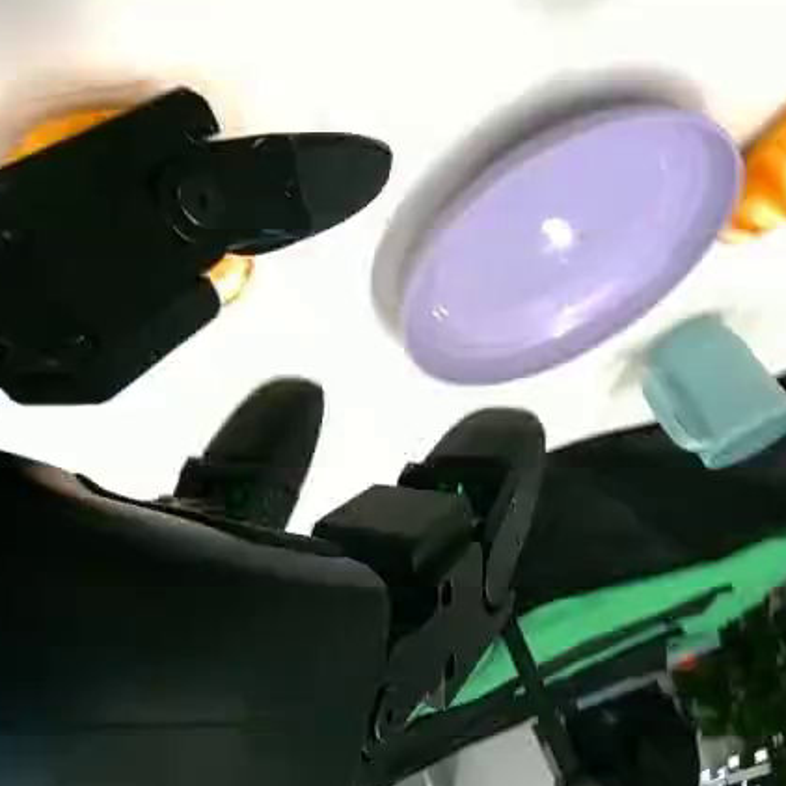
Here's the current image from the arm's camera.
Input: teleop here, will the mug at 716,399 fit between the pads at 9cm open?
1. No
2. Yes
Output: 1
Input: Estimate depth: the mug at 716,399.
1. 112cm
2. 36cm
3. 76cm
4. 52cm
Output: 4
